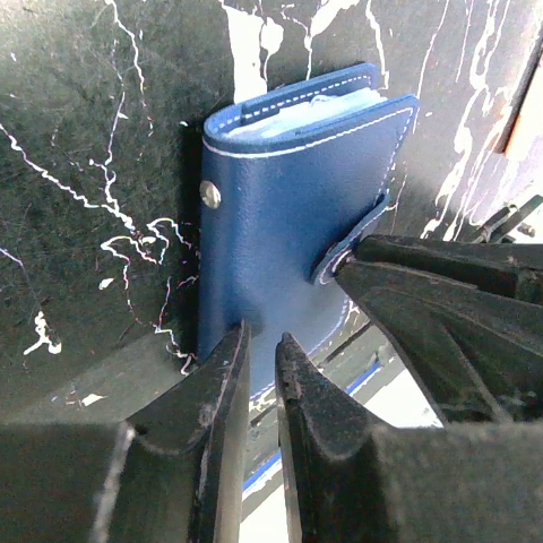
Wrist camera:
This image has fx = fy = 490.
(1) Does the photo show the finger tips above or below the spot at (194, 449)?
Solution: above
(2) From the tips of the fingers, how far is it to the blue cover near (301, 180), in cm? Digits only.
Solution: 4.9
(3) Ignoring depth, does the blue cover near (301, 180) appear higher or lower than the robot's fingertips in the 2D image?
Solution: higher
